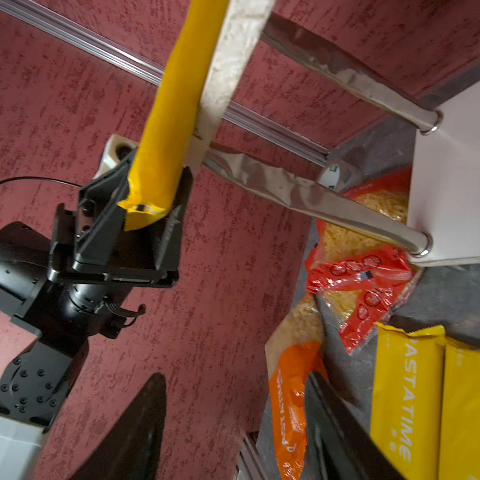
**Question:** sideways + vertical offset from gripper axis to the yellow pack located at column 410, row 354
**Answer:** It's 218 mm right and 180 mm down in the gripper's frame.

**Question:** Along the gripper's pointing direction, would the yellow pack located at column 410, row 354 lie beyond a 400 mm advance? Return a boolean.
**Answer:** False

